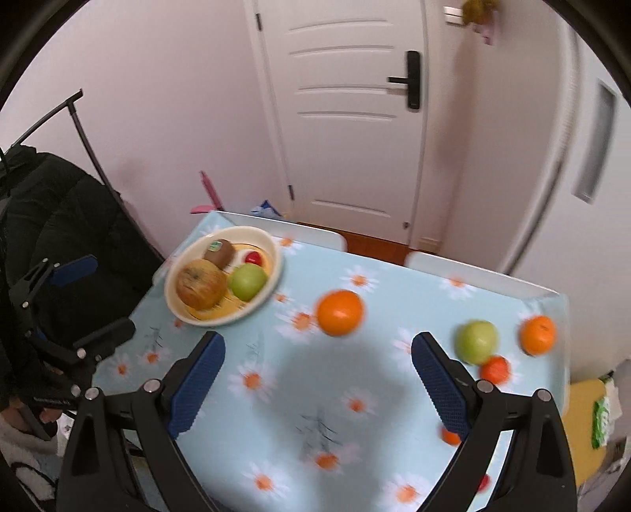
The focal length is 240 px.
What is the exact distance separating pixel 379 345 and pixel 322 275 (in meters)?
0.14

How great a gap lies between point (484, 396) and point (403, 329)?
9.47 inches

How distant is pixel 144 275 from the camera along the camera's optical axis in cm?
56.7

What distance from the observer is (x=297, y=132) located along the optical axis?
1.13 m

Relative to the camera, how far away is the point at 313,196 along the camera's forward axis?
1.44 meters

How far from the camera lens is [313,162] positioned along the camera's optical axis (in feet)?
4.10

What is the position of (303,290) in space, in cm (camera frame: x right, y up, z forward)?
(-1.9, -3.2, 34.9)

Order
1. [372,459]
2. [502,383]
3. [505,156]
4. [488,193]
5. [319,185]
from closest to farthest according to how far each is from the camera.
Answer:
1. [372,459]
2. [502,383]
3. [505,156]
4. [488,193]
5. [319,185]

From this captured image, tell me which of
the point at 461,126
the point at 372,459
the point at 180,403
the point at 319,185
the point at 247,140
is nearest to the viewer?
the point at 180,403

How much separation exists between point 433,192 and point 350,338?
1063 mm

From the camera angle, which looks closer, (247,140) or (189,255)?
(189,255)

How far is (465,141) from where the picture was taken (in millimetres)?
798

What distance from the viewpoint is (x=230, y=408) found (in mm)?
241

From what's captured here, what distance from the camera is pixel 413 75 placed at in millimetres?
681

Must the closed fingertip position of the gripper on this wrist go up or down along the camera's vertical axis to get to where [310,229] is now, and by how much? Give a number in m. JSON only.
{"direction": "up", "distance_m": 0.099}

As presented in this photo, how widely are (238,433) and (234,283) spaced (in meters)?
0.19

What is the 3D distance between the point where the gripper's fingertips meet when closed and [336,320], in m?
0.14

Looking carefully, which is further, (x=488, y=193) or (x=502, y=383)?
(x=488, y=193)

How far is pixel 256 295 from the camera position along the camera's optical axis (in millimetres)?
314

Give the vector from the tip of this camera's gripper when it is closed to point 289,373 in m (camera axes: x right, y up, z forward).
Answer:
(-0.033, -0.089, 0.140)

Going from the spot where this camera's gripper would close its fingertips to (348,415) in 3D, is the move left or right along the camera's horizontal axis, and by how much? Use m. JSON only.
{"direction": "right", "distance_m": 0.034}

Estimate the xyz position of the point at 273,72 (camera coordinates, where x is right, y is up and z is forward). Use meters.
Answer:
(-0.214, 0.975, 0.893)

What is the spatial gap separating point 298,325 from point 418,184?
105.9 cm

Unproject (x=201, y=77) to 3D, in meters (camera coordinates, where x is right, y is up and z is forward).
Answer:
(-0.461, 0.768, 0.661)

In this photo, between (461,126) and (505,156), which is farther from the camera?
(461,126)

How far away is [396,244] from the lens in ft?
4.69

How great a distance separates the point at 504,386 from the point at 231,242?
0.49 m
